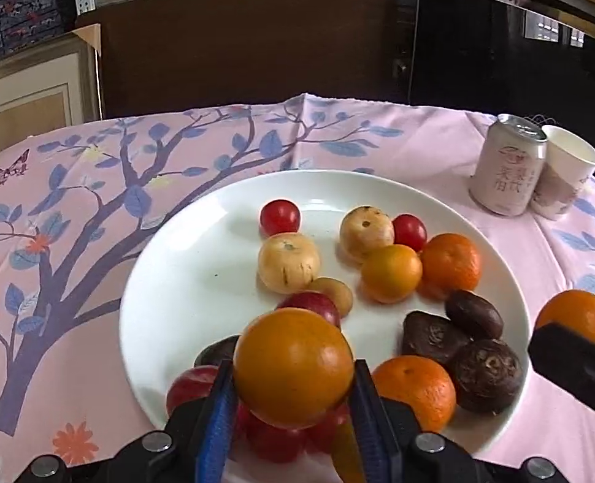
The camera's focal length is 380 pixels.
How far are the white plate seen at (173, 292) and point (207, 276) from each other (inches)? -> roughly 1.1 inches
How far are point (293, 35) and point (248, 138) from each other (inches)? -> roughly 26.6 inches
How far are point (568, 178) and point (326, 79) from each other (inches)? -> roughly 32.2 inches
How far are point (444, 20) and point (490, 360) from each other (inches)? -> roughly 38.1 inches
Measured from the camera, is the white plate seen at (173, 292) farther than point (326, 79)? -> no
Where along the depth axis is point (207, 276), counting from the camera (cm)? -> roughly 25.9 centimeters
